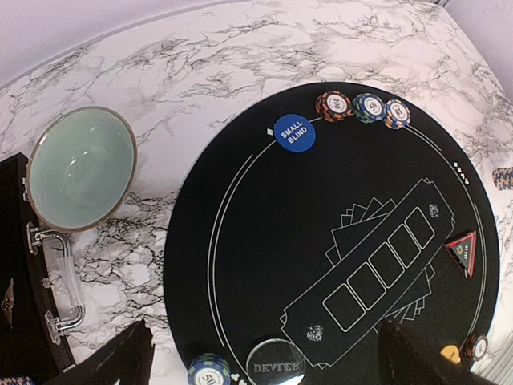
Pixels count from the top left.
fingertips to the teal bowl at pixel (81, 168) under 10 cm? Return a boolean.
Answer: false
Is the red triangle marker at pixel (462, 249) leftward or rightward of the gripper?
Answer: right
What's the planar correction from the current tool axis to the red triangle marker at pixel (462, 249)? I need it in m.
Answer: right by 0.274 / down by 0.100
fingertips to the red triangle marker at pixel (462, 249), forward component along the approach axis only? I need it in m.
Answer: 0.180
